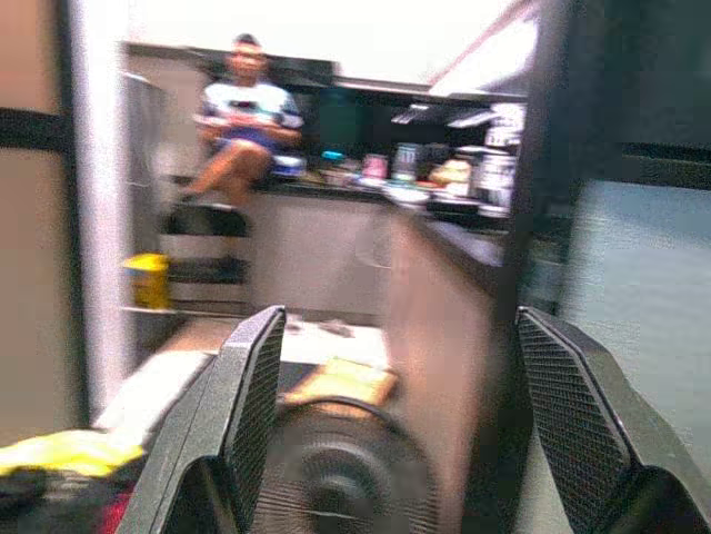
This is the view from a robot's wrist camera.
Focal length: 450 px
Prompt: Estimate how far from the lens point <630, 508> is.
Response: It's roughly 7.1 cm from the lens.

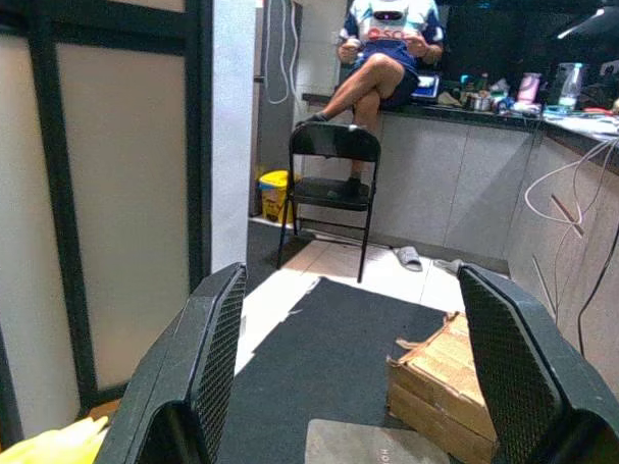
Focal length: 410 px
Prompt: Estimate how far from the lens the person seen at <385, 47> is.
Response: It's roughly 177.0 cm from the lens.

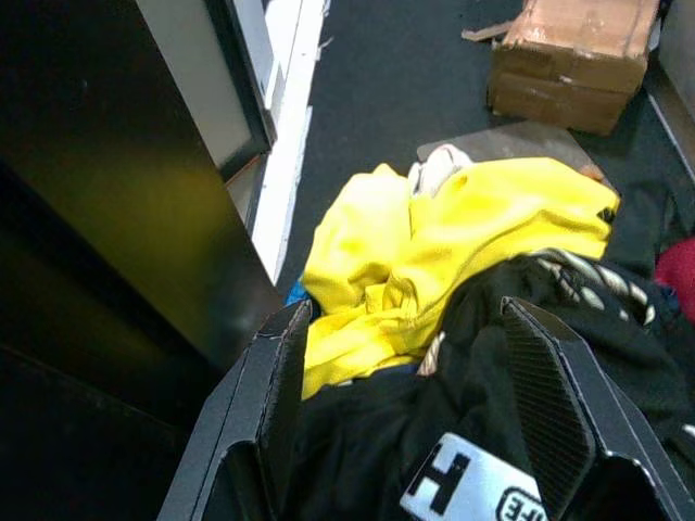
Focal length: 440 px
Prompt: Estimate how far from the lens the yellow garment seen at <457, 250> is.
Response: It's roughly 25.4 cm from the lens.

